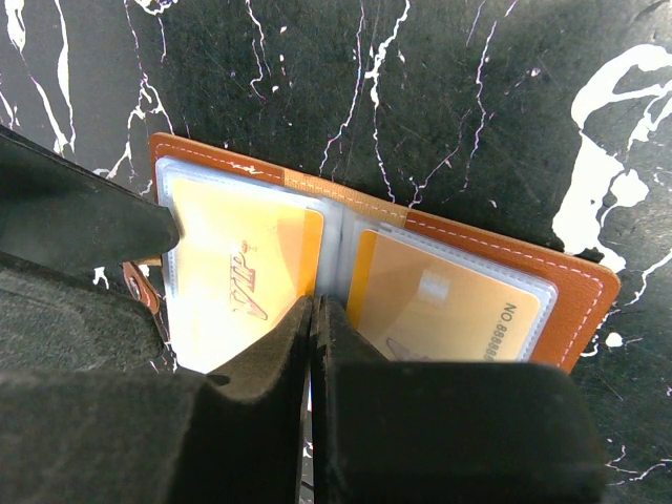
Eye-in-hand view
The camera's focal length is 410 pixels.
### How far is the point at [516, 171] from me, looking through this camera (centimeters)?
10.7 centimeters

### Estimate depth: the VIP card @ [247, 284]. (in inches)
6.0 inches

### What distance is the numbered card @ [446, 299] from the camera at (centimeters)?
11.9 centimeters

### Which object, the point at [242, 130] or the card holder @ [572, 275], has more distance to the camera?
The point at [242, 130]

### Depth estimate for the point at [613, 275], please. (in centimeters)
10.3 centimeters

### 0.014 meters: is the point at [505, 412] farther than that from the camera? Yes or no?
Yes

